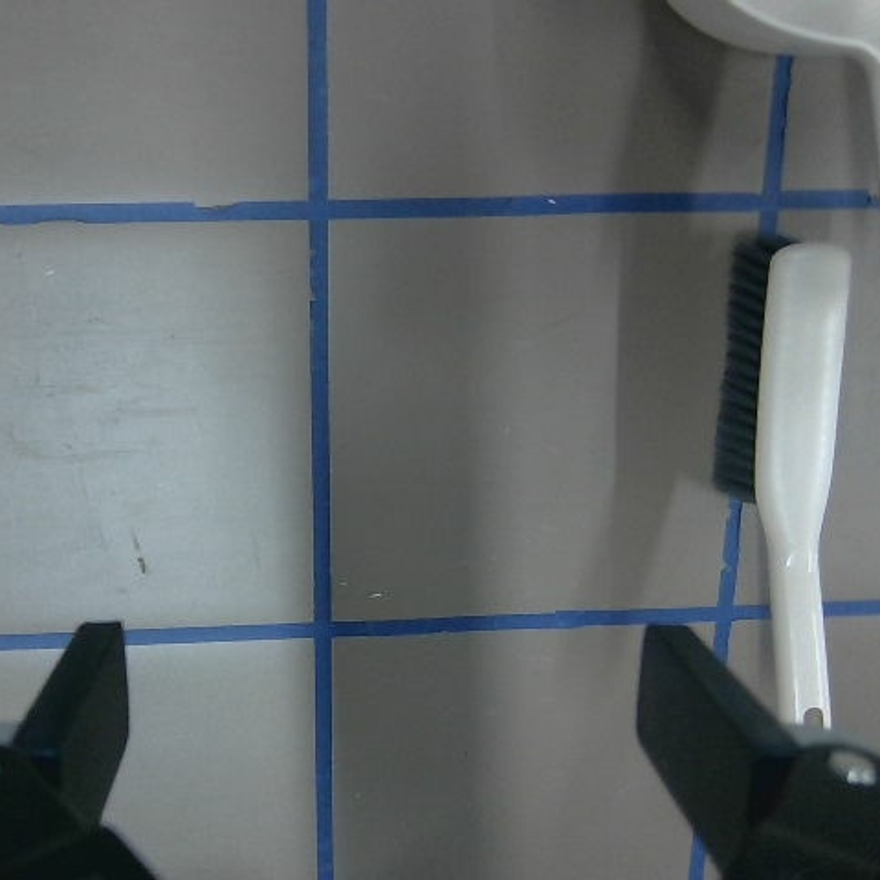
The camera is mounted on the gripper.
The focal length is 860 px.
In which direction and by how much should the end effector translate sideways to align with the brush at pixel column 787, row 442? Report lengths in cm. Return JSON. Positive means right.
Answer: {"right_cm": 21.4}
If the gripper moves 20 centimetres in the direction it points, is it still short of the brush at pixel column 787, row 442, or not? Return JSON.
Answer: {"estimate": true}
